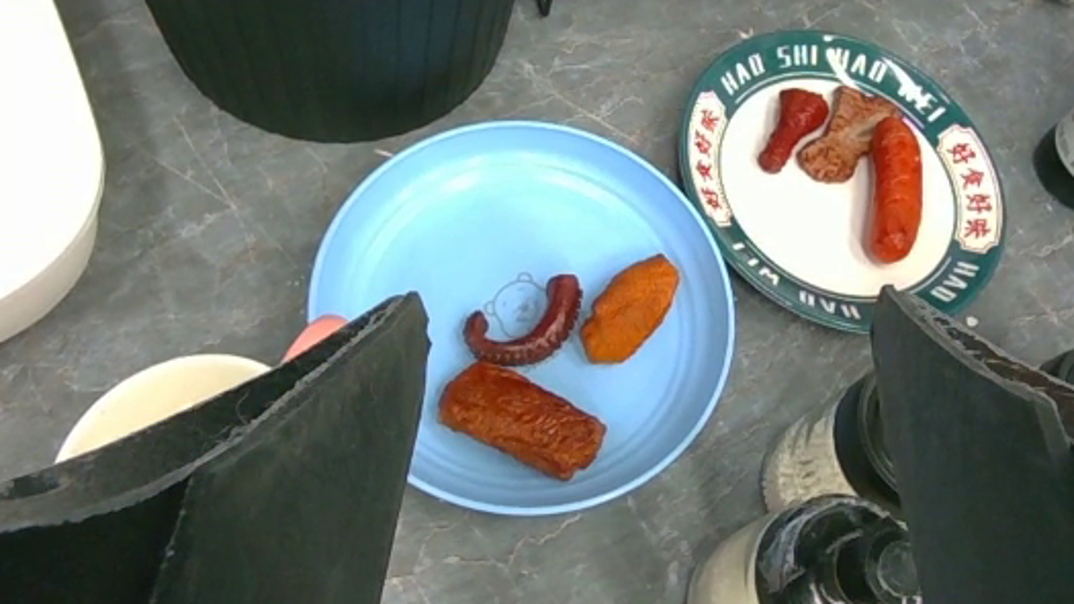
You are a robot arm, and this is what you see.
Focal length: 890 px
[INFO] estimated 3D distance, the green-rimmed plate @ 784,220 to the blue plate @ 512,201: 0.152 m
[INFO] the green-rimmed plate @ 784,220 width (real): 0.199 m
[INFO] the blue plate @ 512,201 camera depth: 0.463 m
